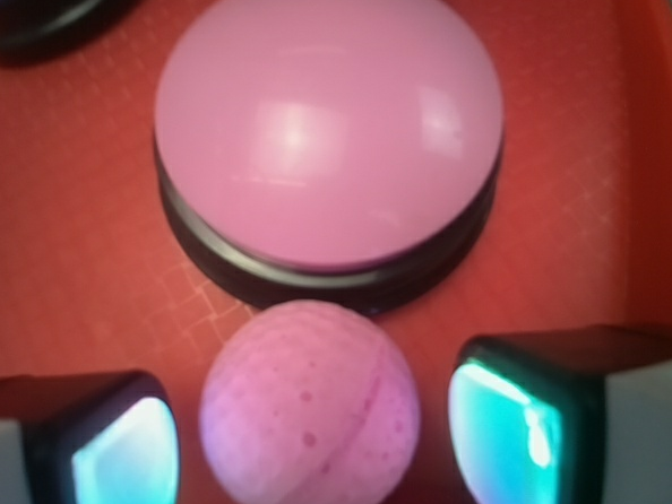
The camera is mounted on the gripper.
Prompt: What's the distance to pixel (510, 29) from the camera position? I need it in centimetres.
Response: 12.2 cm

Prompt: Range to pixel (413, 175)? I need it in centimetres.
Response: 7.0 cm

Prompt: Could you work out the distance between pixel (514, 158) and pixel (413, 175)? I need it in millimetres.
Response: 57 mm

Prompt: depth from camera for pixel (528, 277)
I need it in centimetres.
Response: 10.1 cm

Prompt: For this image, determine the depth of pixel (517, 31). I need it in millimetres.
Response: 122 mm

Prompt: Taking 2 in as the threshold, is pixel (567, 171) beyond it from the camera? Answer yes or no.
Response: Yes

